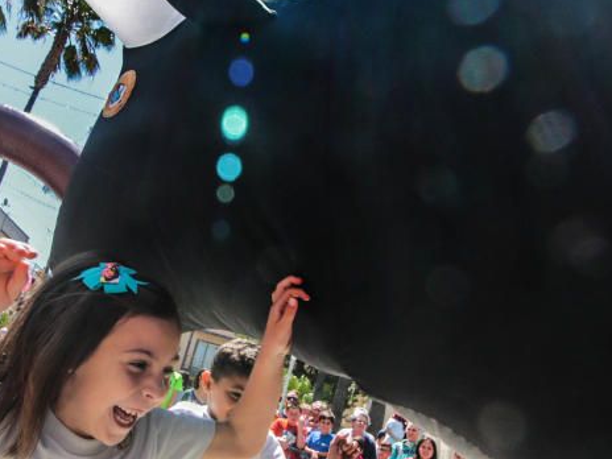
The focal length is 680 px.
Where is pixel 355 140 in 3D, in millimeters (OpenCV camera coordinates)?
(68, -129, 1035)

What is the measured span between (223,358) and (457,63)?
188cm

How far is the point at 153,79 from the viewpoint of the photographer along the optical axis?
4.30 feet

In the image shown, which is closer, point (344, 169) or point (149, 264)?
point (344, 169)

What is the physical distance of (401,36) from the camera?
3.47 feet

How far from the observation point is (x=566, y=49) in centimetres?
96

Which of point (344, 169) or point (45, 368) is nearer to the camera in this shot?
point (344, 169)

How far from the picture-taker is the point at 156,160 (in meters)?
1.24

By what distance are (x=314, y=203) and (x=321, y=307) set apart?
0.17 metres

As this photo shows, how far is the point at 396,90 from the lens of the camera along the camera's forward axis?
1025 mm

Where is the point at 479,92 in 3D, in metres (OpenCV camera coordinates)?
(0.23, -0.18, 0.98)

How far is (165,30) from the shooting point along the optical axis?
53.1 inches

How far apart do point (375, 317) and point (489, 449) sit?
24 cm

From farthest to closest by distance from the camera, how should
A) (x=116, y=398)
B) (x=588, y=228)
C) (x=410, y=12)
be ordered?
1. (x=116, y=398)
2. (x=410, y=12)
3. (x=588, y=228)

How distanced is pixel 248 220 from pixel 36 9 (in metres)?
18.1

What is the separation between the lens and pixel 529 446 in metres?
0.93

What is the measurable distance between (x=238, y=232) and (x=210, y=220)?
6 centimetres

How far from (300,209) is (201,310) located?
13.9 inches

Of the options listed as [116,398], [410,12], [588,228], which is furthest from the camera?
[116,398]

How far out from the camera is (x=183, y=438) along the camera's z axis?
1581 millimetres

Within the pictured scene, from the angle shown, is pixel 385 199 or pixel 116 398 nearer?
pixel 385 199

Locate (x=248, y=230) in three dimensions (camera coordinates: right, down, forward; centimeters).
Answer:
(-10, 0, 112)

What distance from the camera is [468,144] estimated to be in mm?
976
